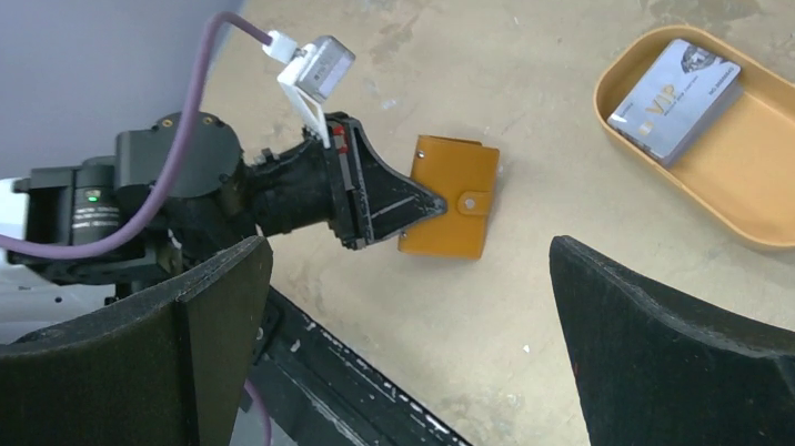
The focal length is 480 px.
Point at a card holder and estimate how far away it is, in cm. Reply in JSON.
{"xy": [452, 161], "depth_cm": 41.4}
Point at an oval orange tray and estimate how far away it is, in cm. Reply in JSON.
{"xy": [776, 171], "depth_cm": 35.5}
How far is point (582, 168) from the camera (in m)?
0.425
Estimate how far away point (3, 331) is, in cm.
41.2
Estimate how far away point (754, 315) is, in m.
0.345
